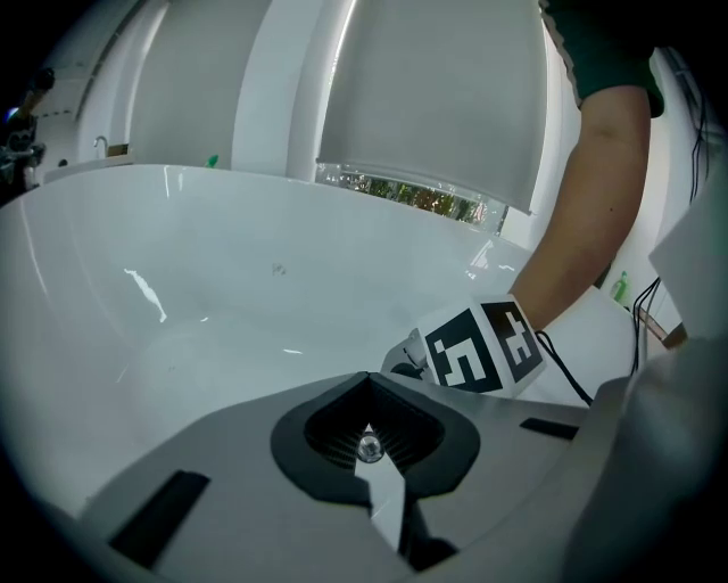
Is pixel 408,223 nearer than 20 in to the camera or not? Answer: Yes.
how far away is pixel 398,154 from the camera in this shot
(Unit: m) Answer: 0.429 m.
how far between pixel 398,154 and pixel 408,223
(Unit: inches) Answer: 12.0 in.
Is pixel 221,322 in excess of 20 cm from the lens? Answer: Yes.
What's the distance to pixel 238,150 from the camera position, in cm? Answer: 33.2 cm.
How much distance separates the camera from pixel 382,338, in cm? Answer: 39.8 cm.
